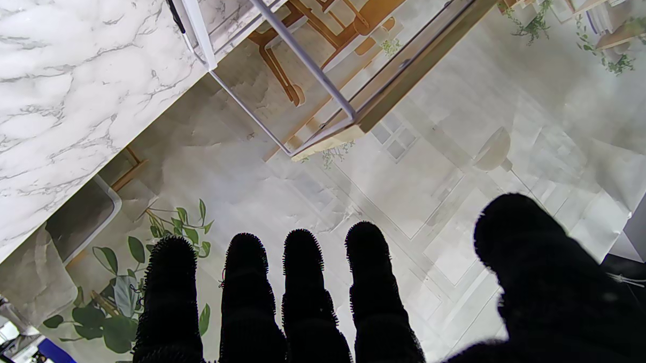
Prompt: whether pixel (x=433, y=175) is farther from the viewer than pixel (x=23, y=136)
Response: yes

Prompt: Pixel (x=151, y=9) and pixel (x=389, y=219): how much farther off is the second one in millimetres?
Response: 431 millimetres

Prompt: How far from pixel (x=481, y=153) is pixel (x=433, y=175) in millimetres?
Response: 149 millimetres

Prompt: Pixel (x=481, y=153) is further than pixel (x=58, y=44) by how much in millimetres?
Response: 555 millimetres

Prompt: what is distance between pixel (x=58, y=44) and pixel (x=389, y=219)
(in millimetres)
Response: 616 millimetres

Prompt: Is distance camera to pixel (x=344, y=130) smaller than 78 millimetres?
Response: no

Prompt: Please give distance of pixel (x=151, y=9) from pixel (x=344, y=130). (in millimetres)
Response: 219 millimetres

